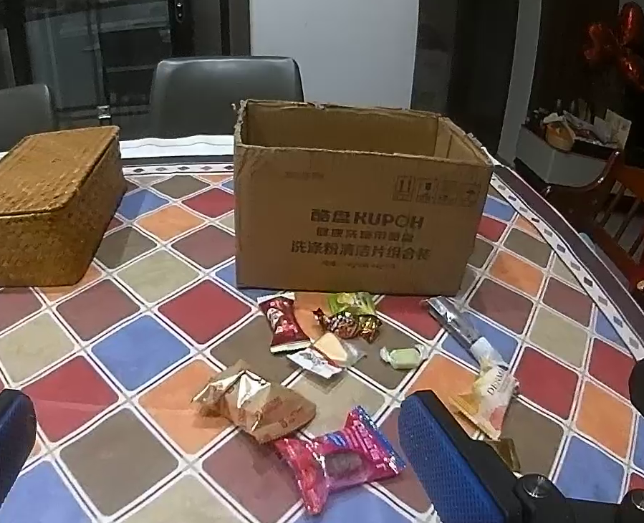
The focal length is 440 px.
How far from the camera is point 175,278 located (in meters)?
0.440

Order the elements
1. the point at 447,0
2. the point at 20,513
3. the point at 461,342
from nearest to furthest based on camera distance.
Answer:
the point at 20,513 → the point at 461,342 → the point at 447,0

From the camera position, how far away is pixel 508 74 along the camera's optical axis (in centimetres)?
263.7

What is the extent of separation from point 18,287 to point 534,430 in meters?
0.531

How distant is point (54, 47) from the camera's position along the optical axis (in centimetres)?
133.3

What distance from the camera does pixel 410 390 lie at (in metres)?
0.355

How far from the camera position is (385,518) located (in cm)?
25.9

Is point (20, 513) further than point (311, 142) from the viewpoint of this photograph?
No

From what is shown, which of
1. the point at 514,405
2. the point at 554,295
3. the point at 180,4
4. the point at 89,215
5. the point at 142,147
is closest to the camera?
the point at 514,405

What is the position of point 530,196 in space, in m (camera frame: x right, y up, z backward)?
(0.374, 0.111, -0.713)

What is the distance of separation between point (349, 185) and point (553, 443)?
0.284 meters

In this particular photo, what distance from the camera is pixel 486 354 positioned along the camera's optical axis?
377 millimetres

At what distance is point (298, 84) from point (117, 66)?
0.874 m

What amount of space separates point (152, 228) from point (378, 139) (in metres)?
0.295

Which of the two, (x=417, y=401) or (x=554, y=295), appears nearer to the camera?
(x=417, y=401)

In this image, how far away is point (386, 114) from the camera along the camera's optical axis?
1.591ft

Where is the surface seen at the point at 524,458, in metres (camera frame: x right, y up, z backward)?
(0.172, -0.152, -0.304)

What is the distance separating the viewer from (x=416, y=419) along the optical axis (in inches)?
4.15

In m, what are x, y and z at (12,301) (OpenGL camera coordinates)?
(-0.319, -0.043, -0.376)

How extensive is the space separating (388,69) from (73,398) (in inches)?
59.62

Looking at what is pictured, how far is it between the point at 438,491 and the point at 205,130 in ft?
3.443

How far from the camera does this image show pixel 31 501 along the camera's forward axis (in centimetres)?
22.0

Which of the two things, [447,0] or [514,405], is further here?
[447,0]
